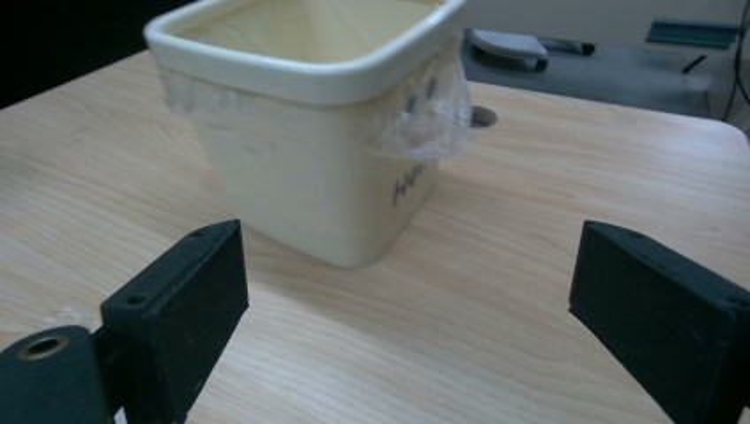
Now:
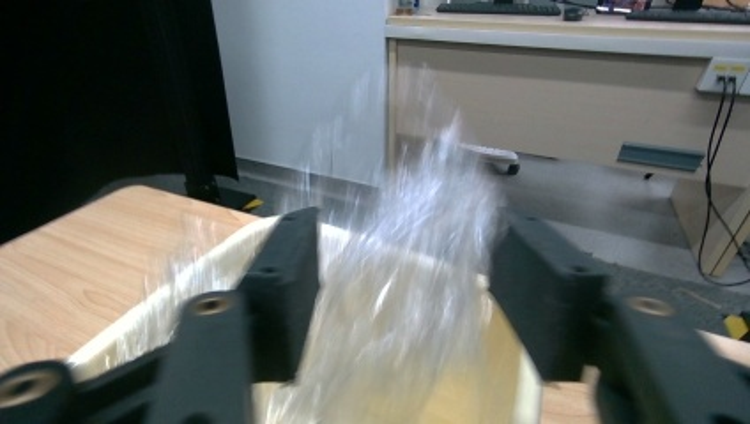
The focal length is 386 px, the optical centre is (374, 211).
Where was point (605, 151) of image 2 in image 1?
[634, 28]
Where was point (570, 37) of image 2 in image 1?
out of view
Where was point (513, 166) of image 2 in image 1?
[541, 62]
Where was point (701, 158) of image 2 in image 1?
[735, 32]
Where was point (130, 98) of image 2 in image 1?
out of view
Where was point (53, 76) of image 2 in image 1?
out of view
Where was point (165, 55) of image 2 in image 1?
out of view
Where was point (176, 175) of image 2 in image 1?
hidden
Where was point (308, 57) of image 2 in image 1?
out of view
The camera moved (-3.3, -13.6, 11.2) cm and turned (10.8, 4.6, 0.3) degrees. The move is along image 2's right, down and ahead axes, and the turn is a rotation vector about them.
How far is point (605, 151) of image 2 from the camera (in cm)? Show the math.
Match in image 1: (634, 28)
Lens distortion: small
Corrected for the turn = (634, 28) rotated by (-10.8, -4.6, -0.3) degrees = (576, 116)
Shift in y = 116 − 151 = -35 px
Pixels from centre = 116 − 211 = -95 px
Depth = (focal length × move down − pixels from centre × move ahead) ÷ shift = (386 × (-13.6) − (-95) × 11.2) ÷ (-35) = (-5249.6 − (-1064)) ÷ (-35) = -4185.6 ÷ (-35) = 119.6 cm
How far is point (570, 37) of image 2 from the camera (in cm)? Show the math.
Match in image 1: out of view, so can't triangulate
Depth by eye ≈ 107.8 cm
